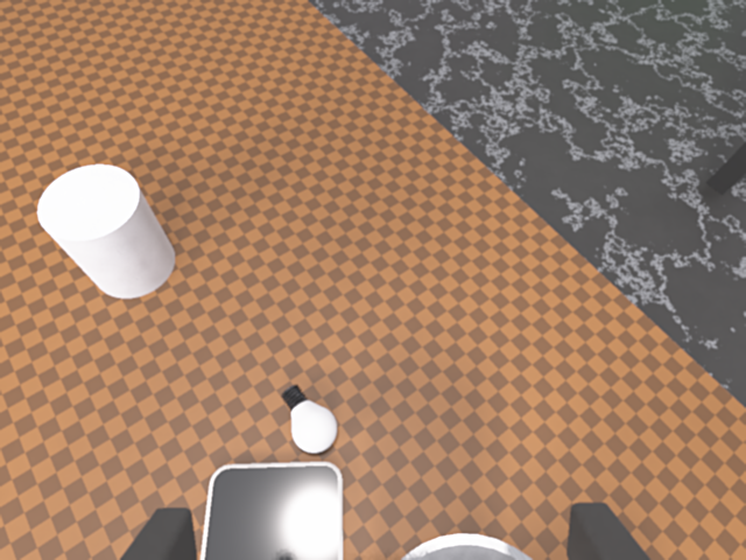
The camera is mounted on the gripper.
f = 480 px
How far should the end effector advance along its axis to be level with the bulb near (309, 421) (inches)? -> 5.8 inches forward.
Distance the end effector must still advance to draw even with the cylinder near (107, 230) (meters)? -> 0.173 meters more.
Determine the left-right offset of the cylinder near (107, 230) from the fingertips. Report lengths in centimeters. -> Close to 14.6 centimeters to the left.
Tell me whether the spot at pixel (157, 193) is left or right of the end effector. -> My answer: left.
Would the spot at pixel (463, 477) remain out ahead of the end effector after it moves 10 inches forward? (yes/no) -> no
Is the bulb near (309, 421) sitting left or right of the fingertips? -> Left.
